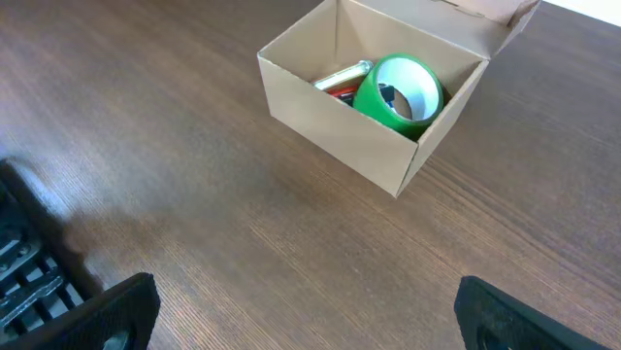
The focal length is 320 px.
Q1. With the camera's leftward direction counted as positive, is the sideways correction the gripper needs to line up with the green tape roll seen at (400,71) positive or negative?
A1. negative

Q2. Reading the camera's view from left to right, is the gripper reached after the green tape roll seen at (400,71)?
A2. no

